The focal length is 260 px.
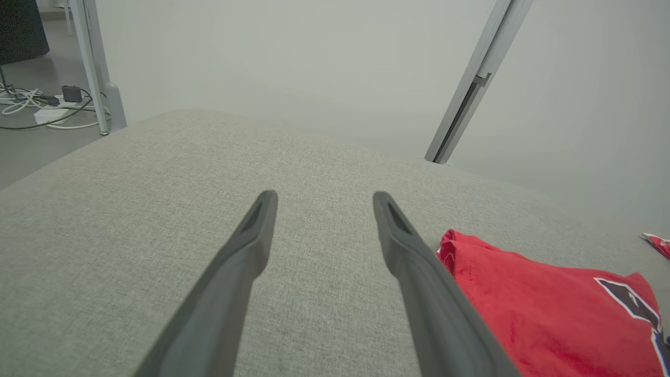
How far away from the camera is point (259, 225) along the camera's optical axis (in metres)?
0.083

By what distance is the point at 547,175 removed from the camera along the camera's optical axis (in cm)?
72.7

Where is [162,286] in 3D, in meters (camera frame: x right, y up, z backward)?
(-0.120, -0.075, -0.176)

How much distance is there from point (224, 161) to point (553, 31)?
74.4cm

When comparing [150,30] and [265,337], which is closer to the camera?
[265,337]

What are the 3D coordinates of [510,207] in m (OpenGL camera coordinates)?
(0.253, -0.038, -0.360)

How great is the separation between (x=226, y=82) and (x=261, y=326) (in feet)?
2.367

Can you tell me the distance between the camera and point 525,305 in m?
0.182

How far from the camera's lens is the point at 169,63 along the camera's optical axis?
0.719 meters

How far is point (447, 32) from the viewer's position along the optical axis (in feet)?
1.907

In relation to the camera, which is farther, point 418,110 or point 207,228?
point 418,110

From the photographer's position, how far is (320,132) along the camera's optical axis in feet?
2.480

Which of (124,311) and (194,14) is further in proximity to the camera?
(194,14)

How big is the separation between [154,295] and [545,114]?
2.818 feet

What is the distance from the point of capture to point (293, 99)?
72.1 cm

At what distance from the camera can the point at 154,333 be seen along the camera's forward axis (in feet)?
0.500

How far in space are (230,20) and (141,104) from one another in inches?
17.10

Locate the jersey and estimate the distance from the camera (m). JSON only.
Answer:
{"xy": [534, 313], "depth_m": 0.176}
